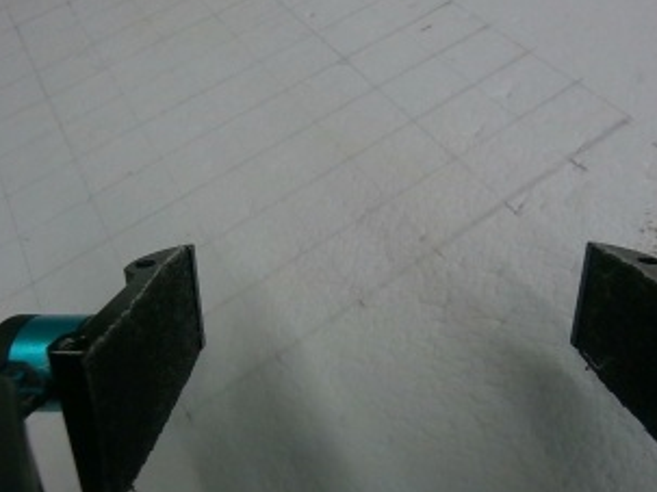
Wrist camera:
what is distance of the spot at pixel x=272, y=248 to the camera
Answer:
Estimated at 0.129 metres.
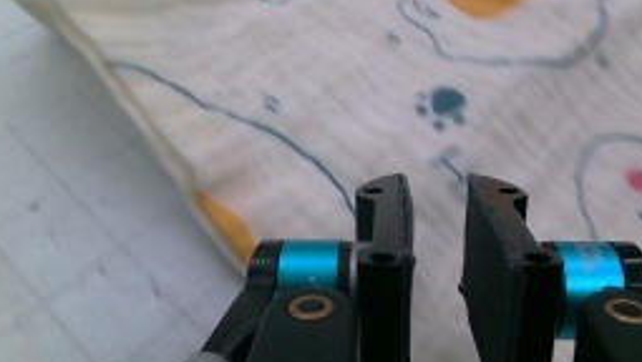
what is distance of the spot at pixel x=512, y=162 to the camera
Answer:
Estimated at 0.156 metres.
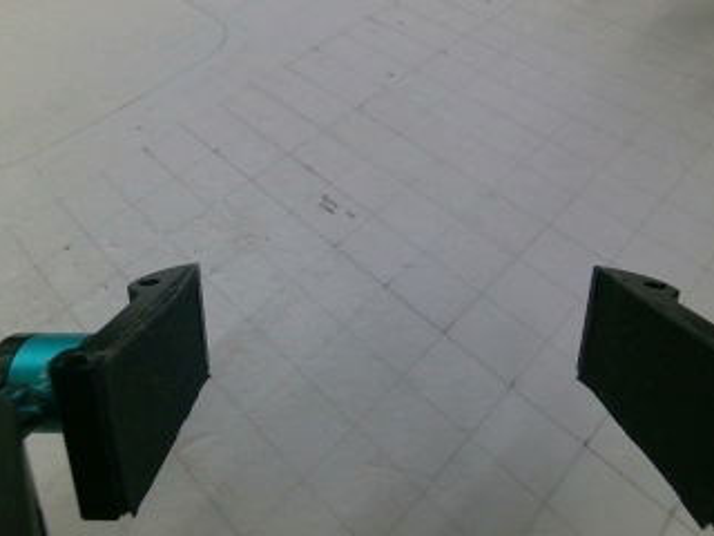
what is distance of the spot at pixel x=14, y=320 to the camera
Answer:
Estimated at 0.155 metres.
